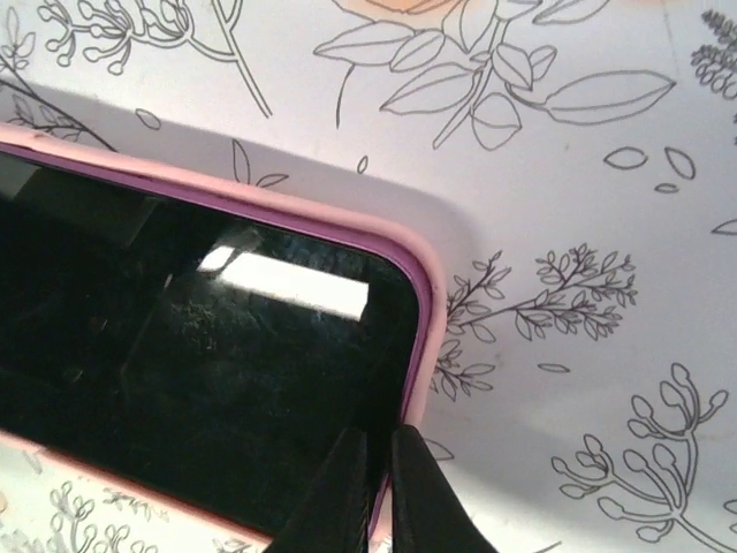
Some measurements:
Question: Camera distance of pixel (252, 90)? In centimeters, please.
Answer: 10.1

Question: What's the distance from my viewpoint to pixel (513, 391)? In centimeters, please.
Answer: 9.8

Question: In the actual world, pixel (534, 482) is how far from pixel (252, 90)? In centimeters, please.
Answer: 9.8

